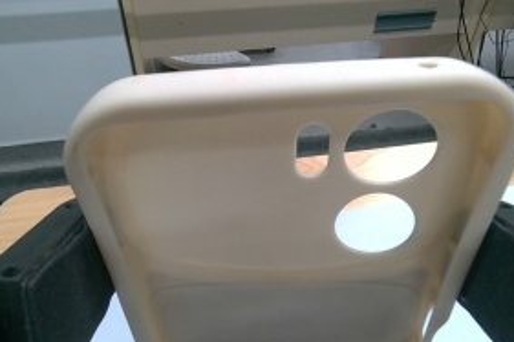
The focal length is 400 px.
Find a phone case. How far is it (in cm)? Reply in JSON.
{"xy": [291, 235], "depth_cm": 8.2}
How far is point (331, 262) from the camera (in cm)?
8.6
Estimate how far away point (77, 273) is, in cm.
7.5
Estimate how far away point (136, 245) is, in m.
0.082
